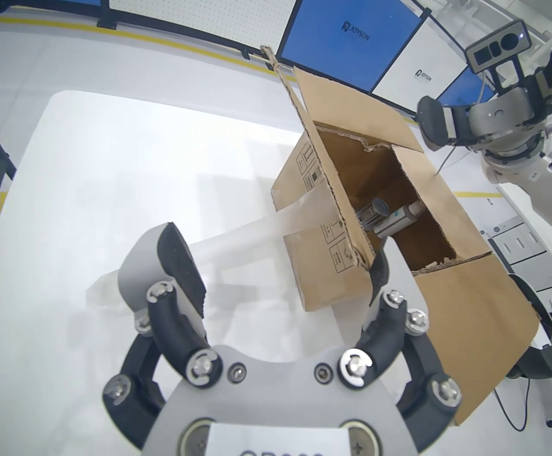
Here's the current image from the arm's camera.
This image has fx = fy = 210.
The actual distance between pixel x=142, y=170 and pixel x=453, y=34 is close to 3.58 m.
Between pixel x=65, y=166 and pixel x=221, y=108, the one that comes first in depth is pixel x=65, y=166.
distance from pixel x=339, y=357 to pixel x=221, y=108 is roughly 1.67 m
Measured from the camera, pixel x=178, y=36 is 1.65 m away.
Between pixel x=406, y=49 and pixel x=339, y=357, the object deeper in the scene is pixel x=406, y=49.
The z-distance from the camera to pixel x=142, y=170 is 0.33 m.
